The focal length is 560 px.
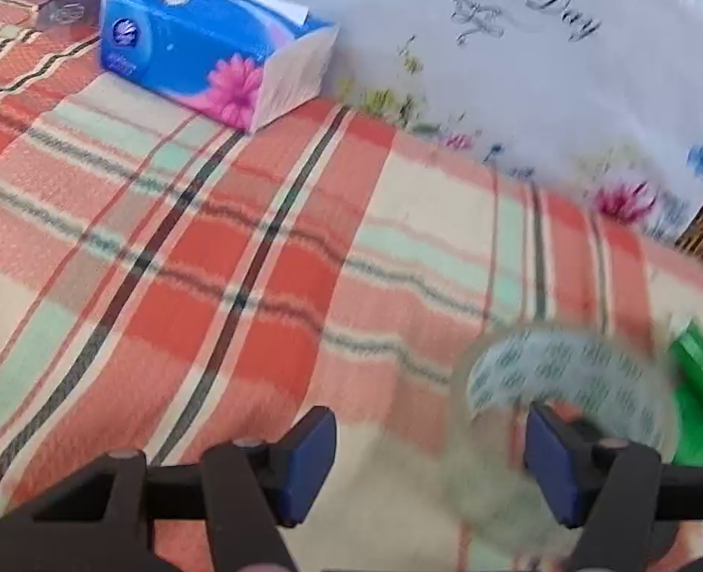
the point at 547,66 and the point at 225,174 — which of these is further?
the point at 547,66

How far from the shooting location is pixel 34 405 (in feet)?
0.586

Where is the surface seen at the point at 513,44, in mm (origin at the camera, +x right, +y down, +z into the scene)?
(109, -170, 357)

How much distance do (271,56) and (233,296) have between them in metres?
0.142

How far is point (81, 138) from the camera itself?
282 mm

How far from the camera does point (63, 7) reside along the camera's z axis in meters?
0.366

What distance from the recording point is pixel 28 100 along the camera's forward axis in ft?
0.948

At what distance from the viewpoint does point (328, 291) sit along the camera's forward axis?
26.0cm

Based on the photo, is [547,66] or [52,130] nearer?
[52,130]

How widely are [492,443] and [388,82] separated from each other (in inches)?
10.90

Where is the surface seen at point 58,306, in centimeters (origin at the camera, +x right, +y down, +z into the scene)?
(-12.2, 0.8, 21.1)

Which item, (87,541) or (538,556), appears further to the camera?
(538,556)

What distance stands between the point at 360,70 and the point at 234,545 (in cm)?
37.9

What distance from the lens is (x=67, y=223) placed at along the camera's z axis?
24.1cm

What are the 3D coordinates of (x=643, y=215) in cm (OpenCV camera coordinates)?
(23.8, -5.9, 41.5)

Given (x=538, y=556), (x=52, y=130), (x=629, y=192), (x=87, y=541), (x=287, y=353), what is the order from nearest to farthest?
1. (x=87, y=541)
2. (x=538, y=556)
3. (x=287, y=353)
4. (x=52, y=130)
5. (x=629, y=192)

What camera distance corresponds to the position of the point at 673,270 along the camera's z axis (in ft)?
1.239

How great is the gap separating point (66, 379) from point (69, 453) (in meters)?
0.032

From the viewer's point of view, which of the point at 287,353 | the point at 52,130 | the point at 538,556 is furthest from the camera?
the point at 52,130

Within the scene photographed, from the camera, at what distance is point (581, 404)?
22.3 centimetres

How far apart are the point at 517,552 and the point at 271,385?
0.116 meters

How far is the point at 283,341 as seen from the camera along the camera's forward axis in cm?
23.4

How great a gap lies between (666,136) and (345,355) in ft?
1.007
